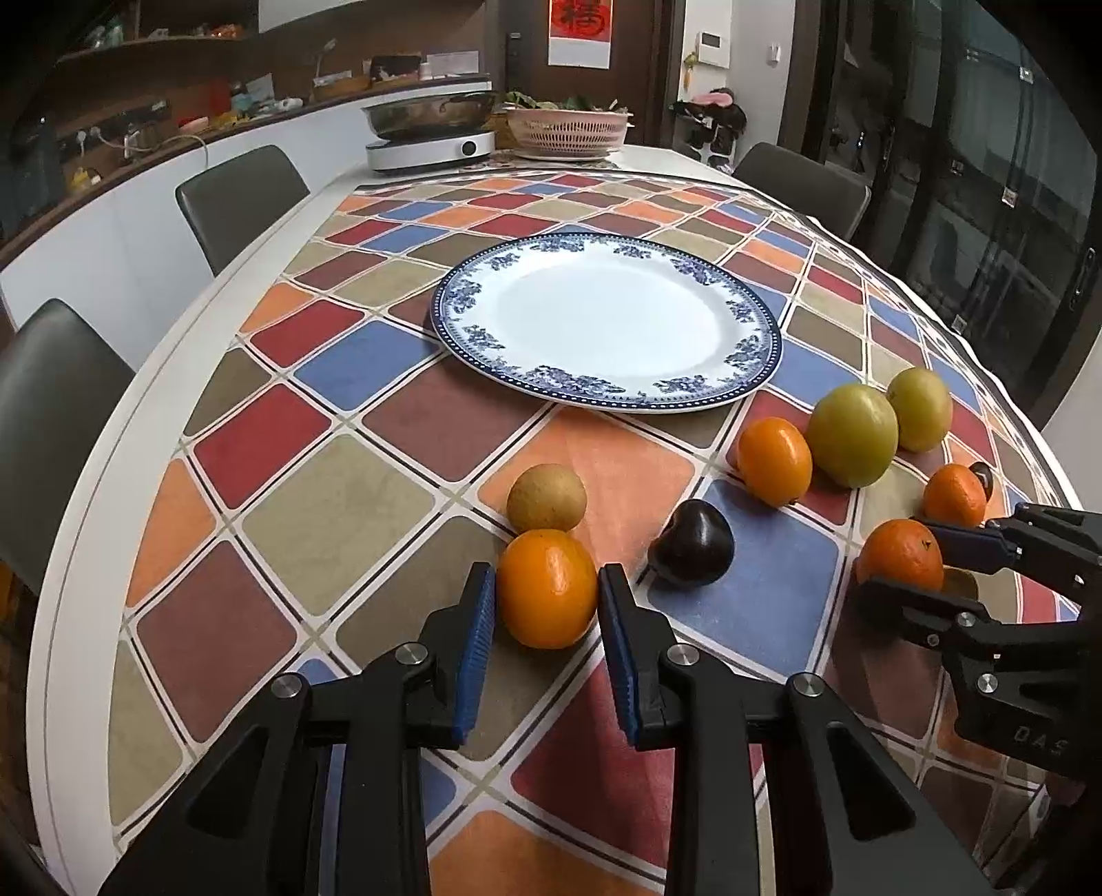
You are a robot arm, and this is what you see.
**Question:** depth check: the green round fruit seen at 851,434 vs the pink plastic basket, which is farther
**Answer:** The more distant is the pink plastic basket.

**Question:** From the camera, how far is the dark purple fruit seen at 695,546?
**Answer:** Estimated at 126 mm.

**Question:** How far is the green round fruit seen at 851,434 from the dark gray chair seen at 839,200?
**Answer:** It's about 729 mm.

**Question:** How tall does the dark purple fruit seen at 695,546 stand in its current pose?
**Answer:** It stands 25 mm high.

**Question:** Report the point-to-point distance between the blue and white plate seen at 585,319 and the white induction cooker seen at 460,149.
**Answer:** Around 579 mm.

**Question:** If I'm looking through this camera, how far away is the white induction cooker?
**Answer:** Around 560 mm.

